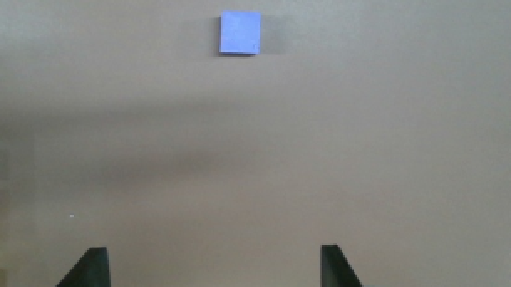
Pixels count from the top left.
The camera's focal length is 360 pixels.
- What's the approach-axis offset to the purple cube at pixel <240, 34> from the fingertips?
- 40.6 cm
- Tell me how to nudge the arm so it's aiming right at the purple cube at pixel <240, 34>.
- Right: 1.5 cm, up: 14.5 cm
